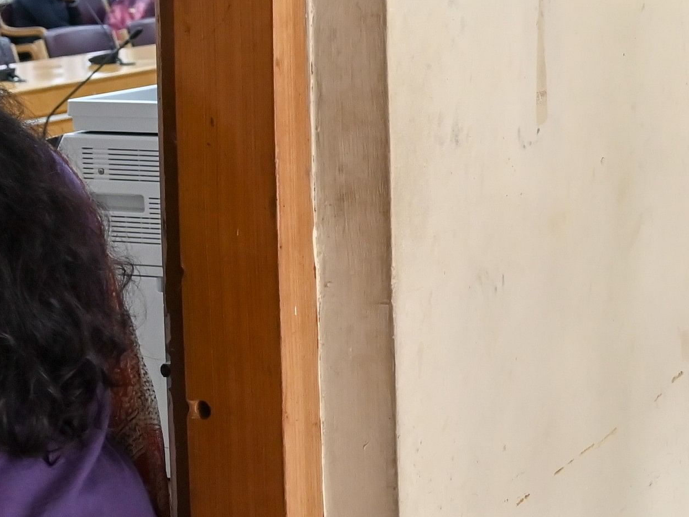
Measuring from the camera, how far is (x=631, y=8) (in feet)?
7.92

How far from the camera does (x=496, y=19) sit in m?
2.06

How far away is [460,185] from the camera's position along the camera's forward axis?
2.01 meters

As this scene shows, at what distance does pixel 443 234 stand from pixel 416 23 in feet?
0.77

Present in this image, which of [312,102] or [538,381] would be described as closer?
[312,102]

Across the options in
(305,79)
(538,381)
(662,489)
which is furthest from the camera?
(662,489)

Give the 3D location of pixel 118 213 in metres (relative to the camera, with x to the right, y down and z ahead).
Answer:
(-0.32, -0.06, 2.63)

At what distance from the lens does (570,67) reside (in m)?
2.26

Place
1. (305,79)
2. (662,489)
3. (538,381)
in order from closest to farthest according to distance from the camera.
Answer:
1. (305,79)
2. (538,381)
3. (662,489)

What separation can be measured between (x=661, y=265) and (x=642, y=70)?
1.01 feet

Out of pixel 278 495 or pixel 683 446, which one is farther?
pixel 683 446

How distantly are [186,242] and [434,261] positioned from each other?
0.88ft

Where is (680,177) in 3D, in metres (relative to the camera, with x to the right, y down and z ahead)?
(0.50, -0.12, 2.65)

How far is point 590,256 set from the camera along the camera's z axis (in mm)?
2361

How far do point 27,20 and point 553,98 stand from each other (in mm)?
8349

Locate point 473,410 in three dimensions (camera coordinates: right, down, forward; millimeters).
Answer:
(147, 174, 2067)

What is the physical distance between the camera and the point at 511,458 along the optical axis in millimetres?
2180

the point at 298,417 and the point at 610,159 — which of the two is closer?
the point at 298,417

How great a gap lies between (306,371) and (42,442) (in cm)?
32

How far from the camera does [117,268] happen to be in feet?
5.93

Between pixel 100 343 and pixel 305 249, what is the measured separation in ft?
0.81

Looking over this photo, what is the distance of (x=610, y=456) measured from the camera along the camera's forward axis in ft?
8.08

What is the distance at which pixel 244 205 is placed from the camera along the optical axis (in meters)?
1.82
